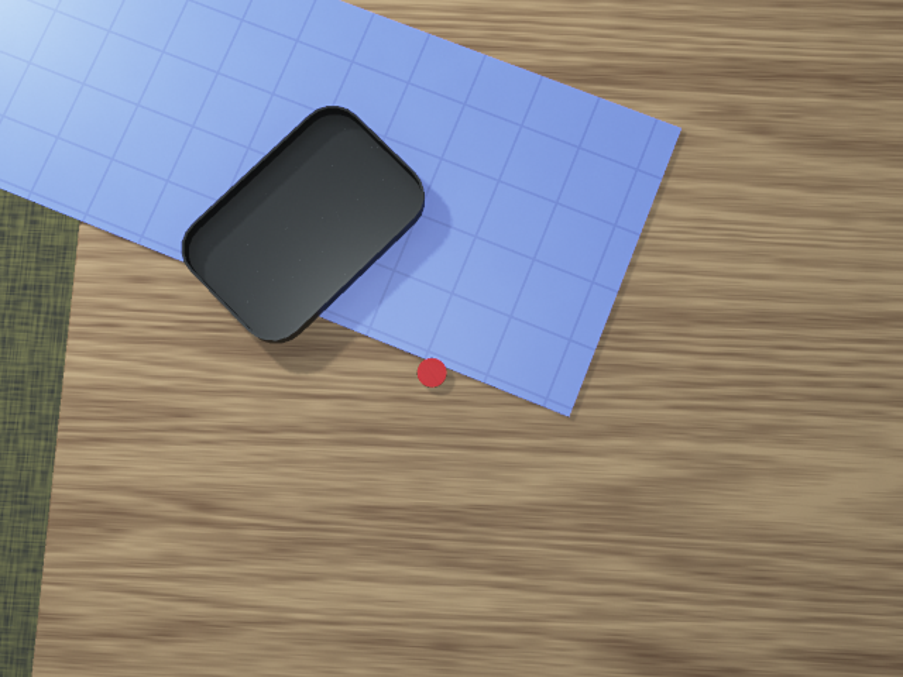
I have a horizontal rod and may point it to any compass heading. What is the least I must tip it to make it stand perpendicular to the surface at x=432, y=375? 90°
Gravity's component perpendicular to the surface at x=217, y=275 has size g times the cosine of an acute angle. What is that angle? 0°
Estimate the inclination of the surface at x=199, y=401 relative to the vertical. 90°
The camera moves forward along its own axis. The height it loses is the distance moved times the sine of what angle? 81°
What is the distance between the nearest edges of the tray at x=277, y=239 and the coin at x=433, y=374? 7.9 cm
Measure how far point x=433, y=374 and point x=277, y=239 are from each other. 15.7 cm
